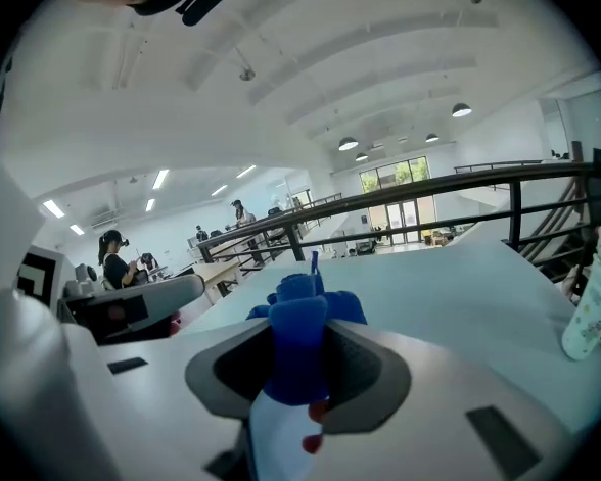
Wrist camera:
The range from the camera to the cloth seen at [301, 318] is 0.1 m.
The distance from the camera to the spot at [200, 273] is 1.3 m.
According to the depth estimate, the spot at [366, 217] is 7.2 m from the camera.
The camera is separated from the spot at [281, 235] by 3.8 m.
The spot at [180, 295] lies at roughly 0.1 m from the camera.
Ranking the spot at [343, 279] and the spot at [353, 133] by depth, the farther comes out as the spot at [353, 133].
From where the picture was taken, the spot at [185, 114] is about 1.7 m away.
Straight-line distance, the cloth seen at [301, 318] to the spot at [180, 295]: 0.1 m.
